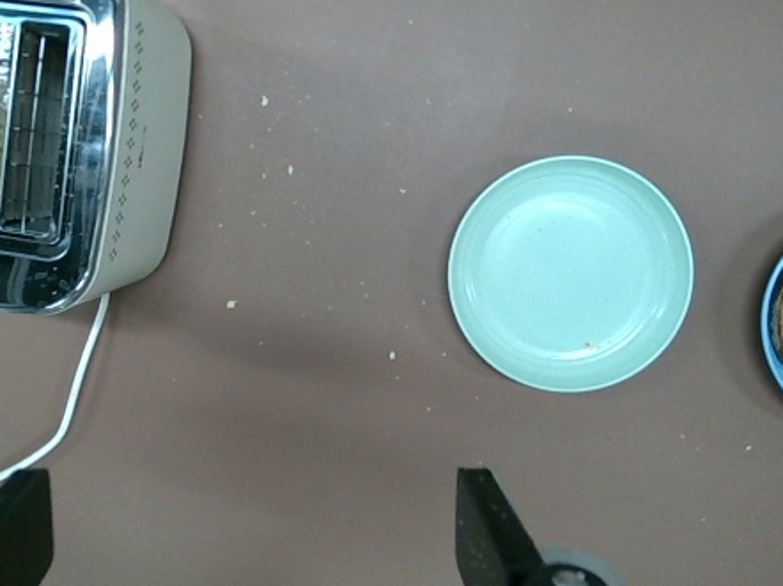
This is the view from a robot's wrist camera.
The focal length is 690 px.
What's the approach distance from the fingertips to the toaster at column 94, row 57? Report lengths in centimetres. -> 29.1 centimetres.
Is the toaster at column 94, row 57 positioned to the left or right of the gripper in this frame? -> Left.
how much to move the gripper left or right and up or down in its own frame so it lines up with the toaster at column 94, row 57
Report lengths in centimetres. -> 12.2 centimetres left and 14.4 centimetres up.
